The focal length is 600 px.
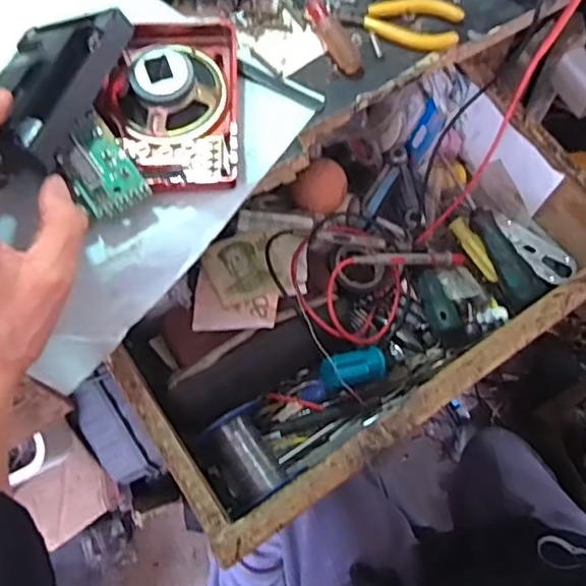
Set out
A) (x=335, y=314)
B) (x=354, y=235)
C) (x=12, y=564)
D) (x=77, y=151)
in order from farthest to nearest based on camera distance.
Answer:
(x=354, y=235)
(x=335, y=314)
(x=77, y=151)
(x=12, y=564)

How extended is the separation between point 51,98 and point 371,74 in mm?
209

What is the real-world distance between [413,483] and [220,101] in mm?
856

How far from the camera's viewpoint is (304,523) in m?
0.597

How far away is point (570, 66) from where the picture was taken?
574 millimetres

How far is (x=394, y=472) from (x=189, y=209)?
0.838 m

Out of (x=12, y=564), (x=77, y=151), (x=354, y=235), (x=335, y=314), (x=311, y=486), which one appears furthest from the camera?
(x=354, y=235)

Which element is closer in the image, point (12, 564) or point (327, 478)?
point (12, 564)

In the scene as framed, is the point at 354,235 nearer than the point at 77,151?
No

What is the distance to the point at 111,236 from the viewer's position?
360mm

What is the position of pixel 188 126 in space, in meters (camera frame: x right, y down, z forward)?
(-0.066, -0.105, 0.382)

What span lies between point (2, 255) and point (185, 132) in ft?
0.461

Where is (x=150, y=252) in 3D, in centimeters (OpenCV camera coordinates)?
(-8.6, -2.4, 36.6)

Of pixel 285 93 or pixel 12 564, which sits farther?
pixel 285 93

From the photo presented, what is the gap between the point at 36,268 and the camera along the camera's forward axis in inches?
11.74

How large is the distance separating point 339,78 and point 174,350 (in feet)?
0.782

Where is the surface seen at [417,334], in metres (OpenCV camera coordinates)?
(0.109, 0.036, 0.527)

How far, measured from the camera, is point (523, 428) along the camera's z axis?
1.024 metres

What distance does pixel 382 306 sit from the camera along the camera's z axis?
54.0 centimetres

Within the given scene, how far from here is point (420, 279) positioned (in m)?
0.531

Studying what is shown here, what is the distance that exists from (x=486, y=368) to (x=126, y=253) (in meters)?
0.253

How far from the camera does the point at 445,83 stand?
528 mm

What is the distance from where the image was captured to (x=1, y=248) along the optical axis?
0.966 feet
